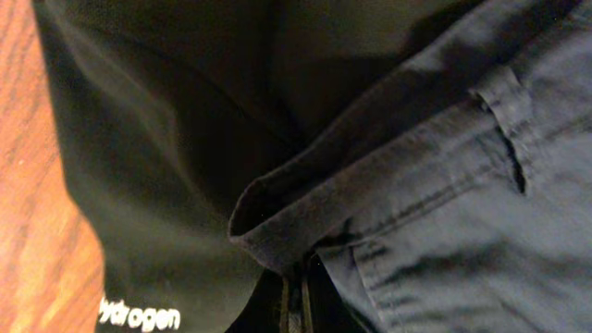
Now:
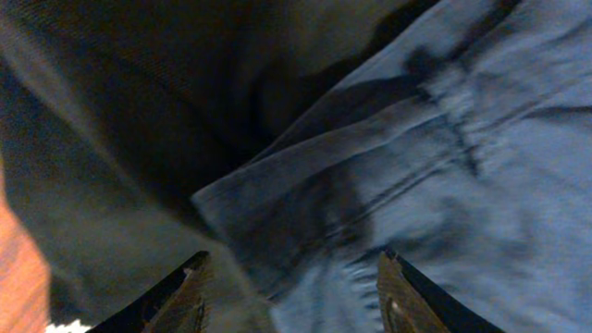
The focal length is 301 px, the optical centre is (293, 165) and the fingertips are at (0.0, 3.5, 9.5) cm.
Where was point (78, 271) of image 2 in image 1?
[125, 255]
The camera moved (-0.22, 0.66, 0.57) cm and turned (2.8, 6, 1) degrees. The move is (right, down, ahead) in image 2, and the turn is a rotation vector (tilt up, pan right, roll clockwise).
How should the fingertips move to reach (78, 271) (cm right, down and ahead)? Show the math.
Same point in image 1: (125, 255)
Lens distortion: small
Without the rotation = (125, 255) rotated by (-2.8, -6, -1) degrees = (79, 282)
Shift in y = 282 − 271 = 11 px
Pixels from centre = 282 − 165 = 117 px
Depth = (focal length × move down − pixels from centre × move ahead) / shift = (301 × 0.66 − 117 × 0.57) / 11 = (198.66 − 66.69) / 11 = 131.97 / 11 = 12.0 cm
Right of the camera = (x − centre x) × depth / focal length = (78 − 293) × 12.0 / 301 = -8.6 cm
Down from the camera = (y − centre y) × depth / focal length = (271 − 165) × 12.0 / 301 = 4.2 cm
Offset = (right, down, depth) − fingertips = (-8.6, 4.2, 12.0) − (0.0, 3.5, 9.5) = (-8.6, 0.7, 2.5) cm
Between the fingers? no
